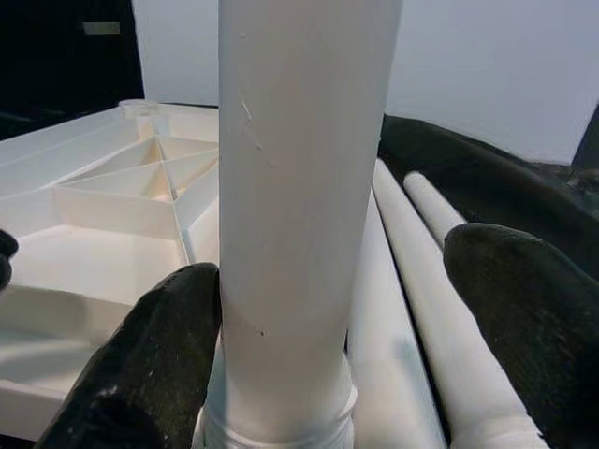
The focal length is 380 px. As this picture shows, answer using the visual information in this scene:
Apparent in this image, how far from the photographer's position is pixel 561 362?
0.202 ft

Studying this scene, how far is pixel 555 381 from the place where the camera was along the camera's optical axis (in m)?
0.06

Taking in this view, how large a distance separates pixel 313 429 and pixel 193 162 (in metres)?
0.32

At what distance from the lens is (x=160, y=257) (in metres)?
0.26

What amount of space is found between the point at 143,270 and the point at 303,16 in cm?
21.8

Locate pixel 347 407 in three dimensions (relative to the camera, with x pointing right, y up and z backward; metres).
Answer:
(0.014, -0.054, -0.110)

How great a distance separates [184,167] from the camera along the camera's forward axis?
366 mm

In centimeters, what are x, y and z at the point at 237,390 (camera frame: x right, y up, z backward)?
(-1.6, -4.3, -9.6)

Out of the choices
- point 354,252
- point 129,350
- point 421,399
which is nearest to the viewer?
point 129,350

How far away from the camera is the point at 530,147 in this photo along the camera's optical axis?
536mm

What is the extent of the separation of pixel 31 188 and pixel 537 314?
34.3 centimetres

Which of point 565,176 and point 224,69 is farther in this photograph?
point 565,176

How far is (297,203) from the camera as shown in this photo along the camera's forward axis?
7.4 centimetres

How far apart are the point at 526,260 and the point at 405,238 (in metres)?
0.19

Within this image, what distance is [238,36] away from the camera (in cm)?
6.6

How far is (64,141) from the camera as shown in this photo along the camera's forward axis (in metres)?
0.36

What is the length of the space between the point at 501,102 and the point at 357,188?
54.5 cm

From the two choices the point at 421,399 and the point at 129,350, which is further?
the point at 421,399

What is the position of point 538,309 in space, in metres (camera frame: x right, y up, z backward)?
(0.043, -0.016, -0.067)

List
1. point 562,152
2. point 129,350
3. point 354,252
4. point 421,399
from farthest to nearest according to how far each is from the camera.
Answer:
1. point 562,152
2. point 421,399
3. point 354,252
4. point 129,350

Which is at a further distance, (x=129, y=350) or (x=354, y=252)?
(x=354, y=252)

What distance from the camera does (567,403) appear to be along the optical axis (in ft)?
0.20
